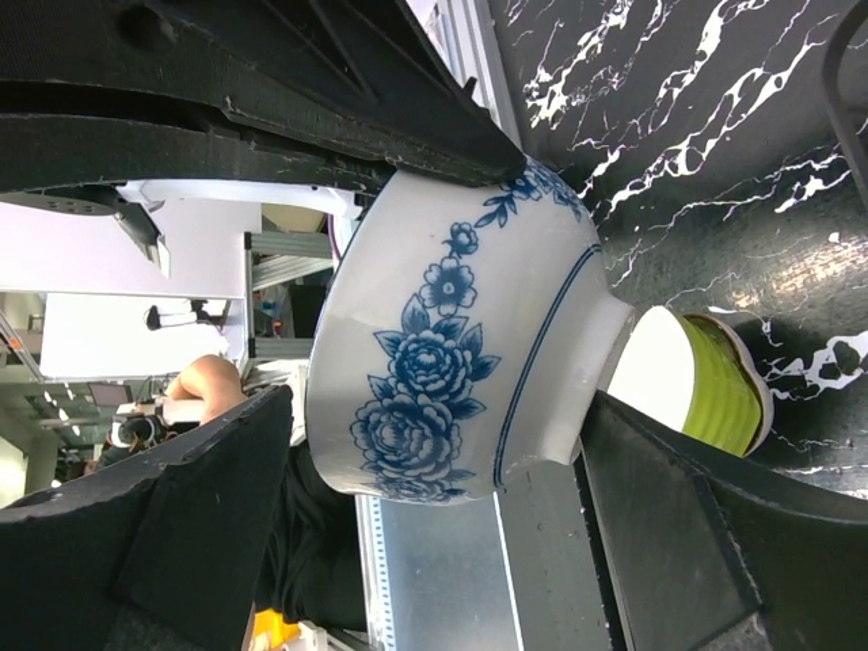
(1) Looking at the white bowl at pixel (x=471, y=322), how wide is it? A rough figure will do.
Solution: I'd put it at 7 centimetres.
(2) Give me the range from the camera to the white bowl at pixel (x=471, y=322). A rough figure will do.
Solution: Roughly 11 centimetres from the viewpoint.
